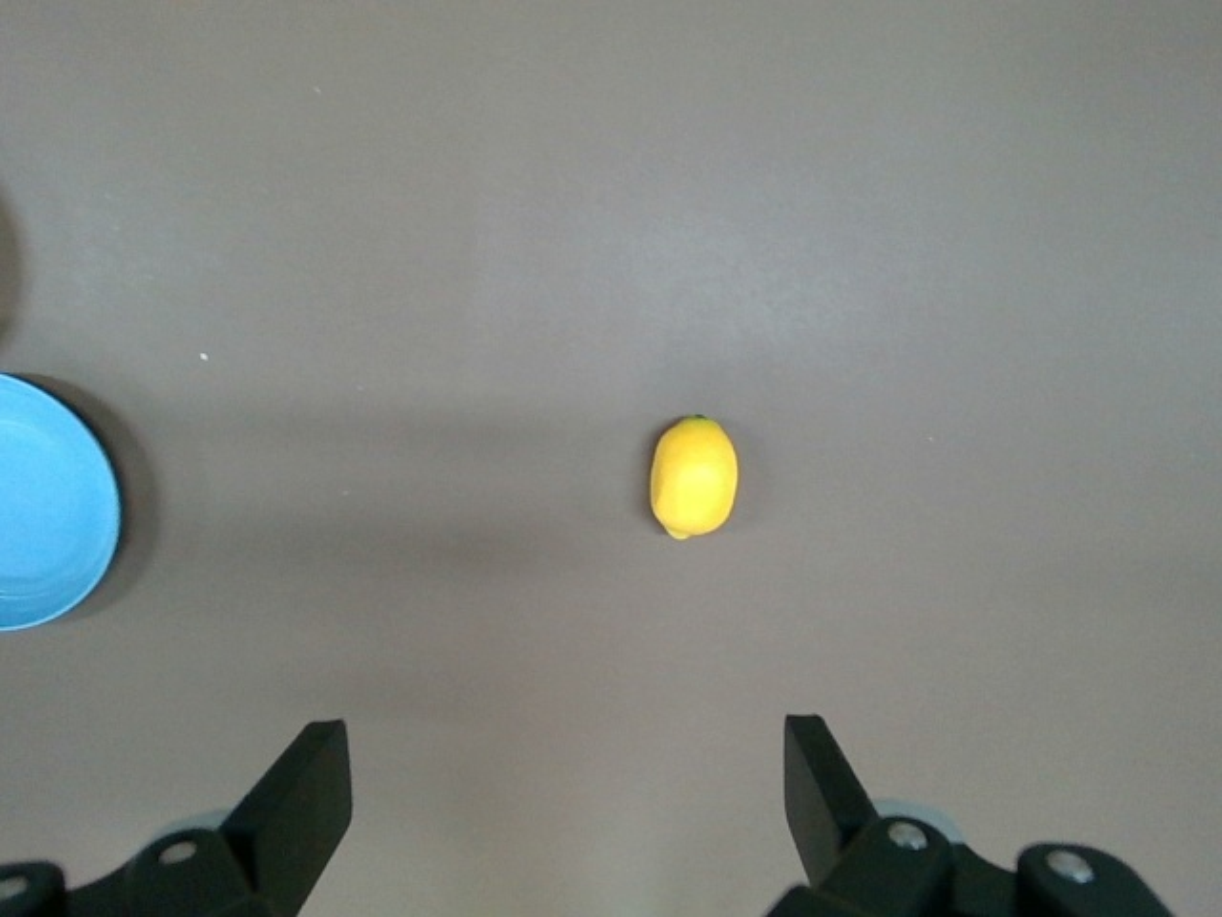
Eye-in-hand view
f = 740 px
<question>What size is the lemon along its longest edge in cm? Number only.</question>
<answer>8.6</answer>
<question>What is the direct line distance between the blue plate located at (x=58, y=476) and the lemon located at (x=694, y=482) in cm? Number only.</question>
<answer>48.0</answer>
<question>How wide should I open the fingers to get around the lemon in cm? Number only.</question>
<answer>6.0</answer>
